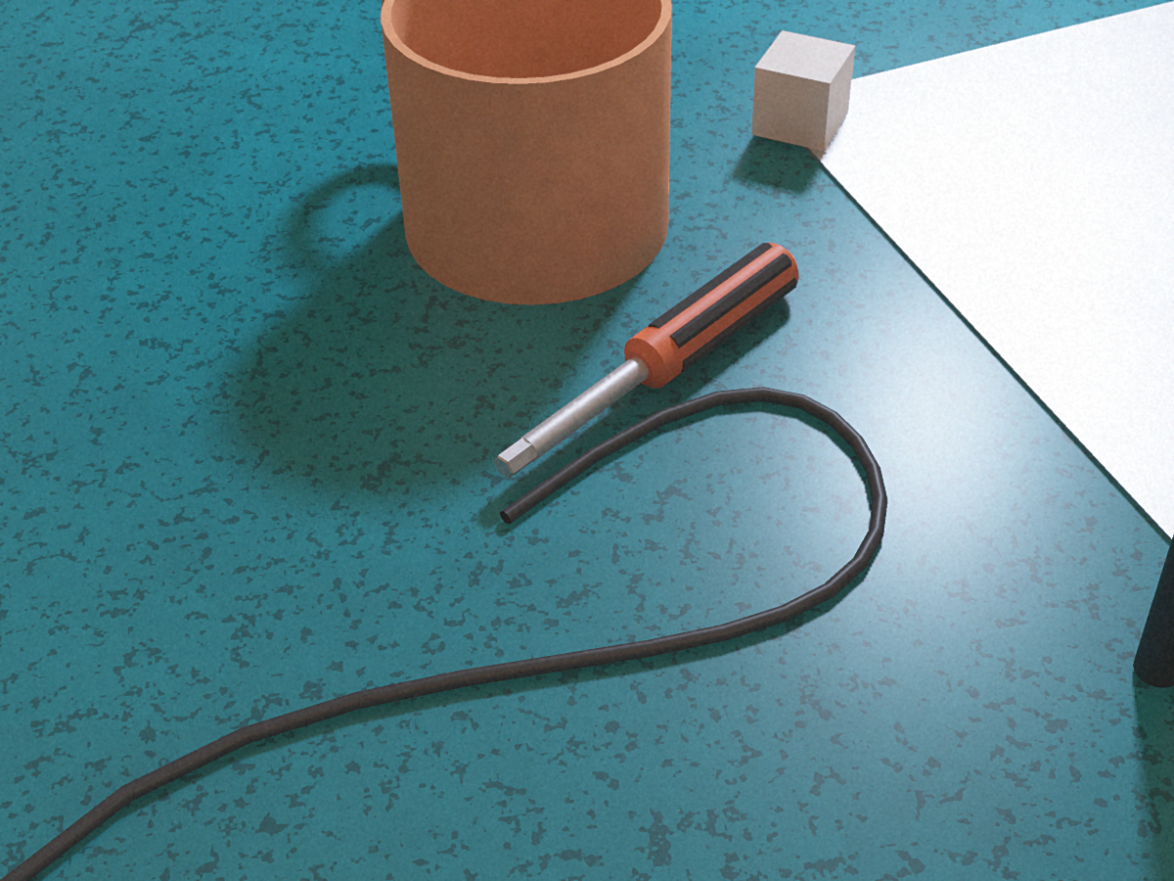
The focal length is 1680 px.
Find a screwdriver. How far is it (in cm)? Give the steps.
Location: (670, 345)
Edges: (629, 340), (661, 386)
Size in pixels = sqrt((661 - 629)^2 + (386 - 340)^2) = 56 px
Physical size ≈ 1.7 cm
Depth = focal length * physical size / size in pixels = 1680 * 1.7 / 56 = 51.0 cm
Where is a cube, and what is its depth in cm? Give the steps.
Location: (802, 90)
Edges: (791, 143), (812, 37)
Size in pixels = sqrt((812 - 791)^2 + (143 - 37)^2) = 108 px
Physical size ≈ 3.8 cm
Depth = focal length * physical size / size in pixels = 1680 * 3.8 / 108 = 59.1 cm
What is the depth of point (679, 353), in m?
0.498
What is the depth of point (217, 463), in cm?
48.7
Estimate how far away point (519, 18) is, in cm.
56.4
